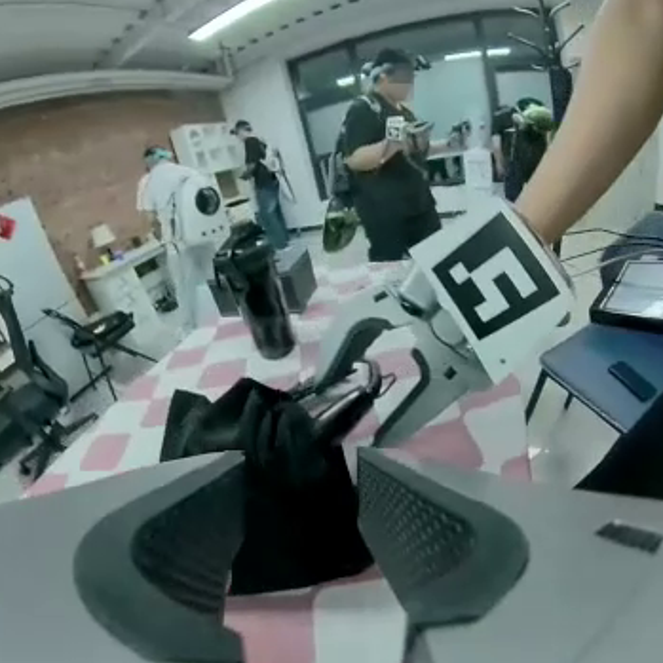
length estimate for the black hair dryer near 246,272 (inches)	8.1
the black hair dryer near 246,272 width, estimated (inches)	2.7
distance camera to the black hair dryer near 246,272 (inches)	14.9
